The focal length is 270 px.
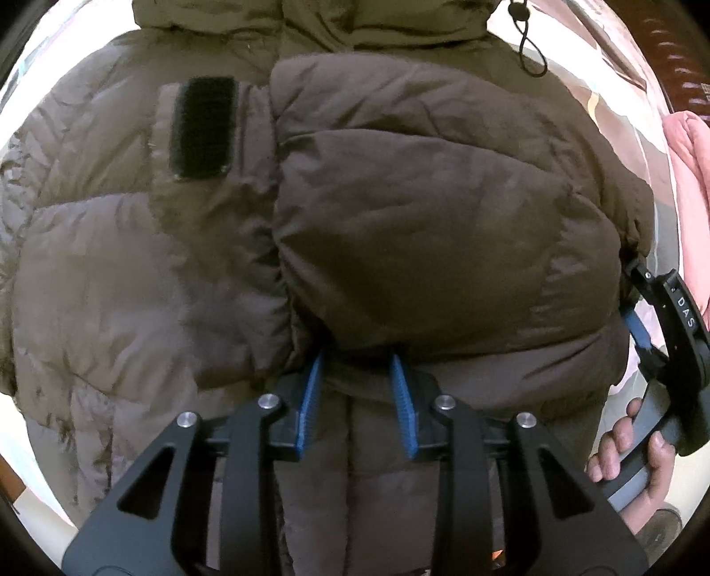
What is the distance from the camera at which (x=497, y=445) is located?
0.063 m
